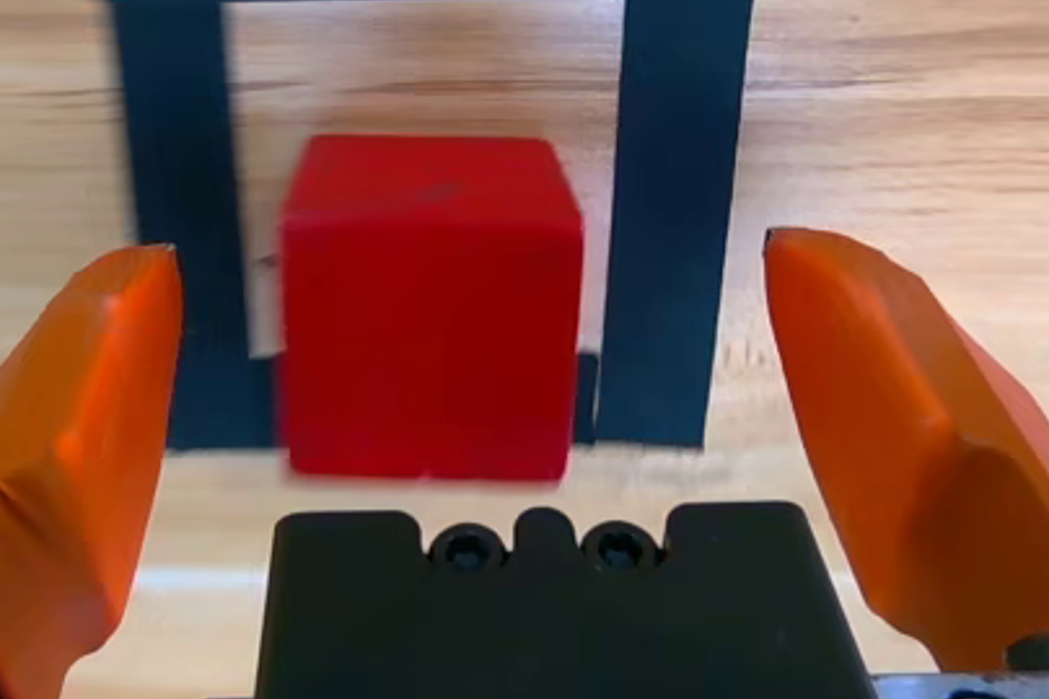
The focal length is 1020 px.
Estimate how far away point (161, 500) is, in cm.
19.3
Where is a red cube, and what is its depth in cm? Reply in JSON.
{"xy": [428, 247], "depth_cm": 13.1}
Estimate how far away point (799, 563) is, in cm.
7.7
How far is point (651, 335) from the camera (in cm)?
17.9
